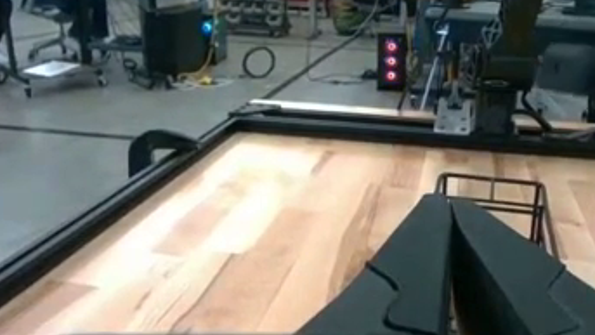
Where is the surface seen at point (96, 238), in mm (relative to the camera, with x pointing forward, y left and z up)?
(569, 183, -64)

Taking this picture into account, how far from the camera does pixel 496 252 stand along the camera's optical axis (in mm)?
77

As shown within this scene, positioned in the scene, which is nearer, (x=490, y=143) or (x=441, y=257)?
(x=441, y=257)

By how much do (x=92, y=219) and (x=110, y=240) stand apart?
26 millimetres

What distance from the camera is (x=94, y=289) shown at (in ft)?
1.642

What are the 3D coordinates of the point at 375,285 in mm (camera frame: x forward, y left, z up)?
(70, -10, -14)

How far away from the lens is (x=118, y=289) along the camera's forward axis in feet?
1.636

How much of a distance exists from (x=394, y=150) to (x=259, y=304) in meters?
0.350

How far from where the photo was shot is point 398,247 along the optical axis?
8.1 centimetres

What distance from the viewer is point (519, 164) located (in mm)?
682

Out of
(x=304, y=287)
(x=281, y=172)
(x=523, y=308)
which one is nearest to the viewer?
(x=523, y=308)

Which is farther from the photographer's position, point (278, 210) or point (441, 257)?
point (278, 210)

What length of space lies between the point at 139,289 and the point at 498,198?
36.3cm

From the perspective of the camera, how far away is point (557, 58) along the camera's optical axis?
12.11 inches

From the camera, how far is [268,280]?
49.2cm

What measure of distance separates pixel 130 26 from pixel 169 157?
11.601ft

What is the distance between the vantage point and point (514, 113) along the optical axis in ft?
2.515

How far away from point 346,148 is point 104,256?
337 millimetres

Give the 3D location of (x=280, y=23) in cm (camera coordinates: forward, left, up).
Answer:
(439.9, 12.3, 112.5)

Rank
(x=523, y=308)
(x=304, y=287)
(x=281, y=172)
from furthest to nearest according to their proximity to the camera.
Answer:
(x=281, y=172) > (x=304, y=287) > (x=523, y=308)

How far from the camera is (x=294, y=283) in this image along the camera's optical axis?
0.484 metres

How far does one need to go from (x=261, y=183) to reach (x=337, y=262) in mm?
195

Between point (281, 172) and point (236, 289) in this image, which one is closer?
point (236, 289)
